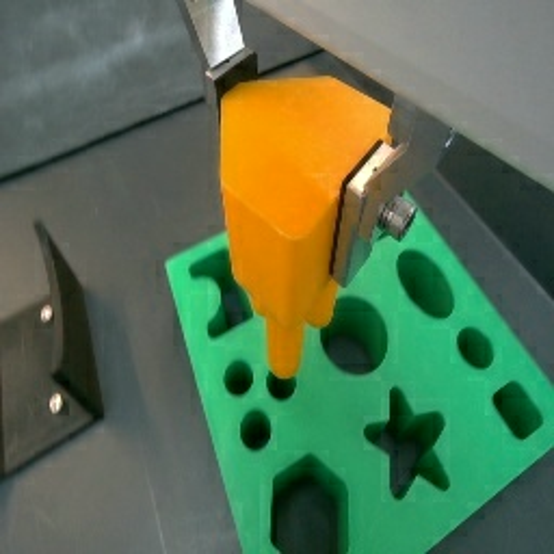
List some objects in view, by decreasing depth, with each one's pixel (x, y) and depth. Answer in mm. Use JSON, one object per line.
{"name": "black metal bracket", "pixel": [48, 373], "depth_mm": 301}
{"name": "green shape sorting board", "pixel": [418, 403], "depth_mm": 235}

